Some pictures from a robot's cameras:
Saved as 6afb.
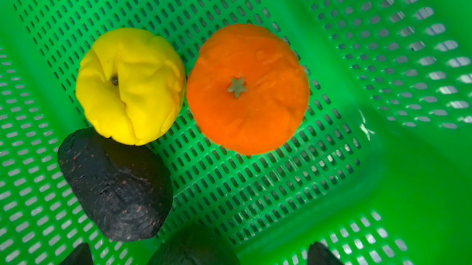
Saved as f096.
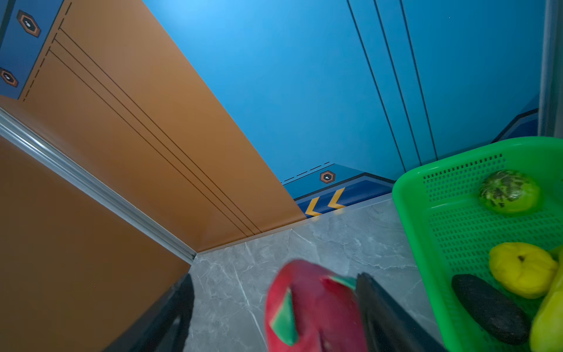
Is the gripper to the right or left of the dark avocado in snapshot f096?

left

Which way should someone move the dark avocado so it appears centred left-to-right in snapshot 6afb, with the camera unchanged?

right

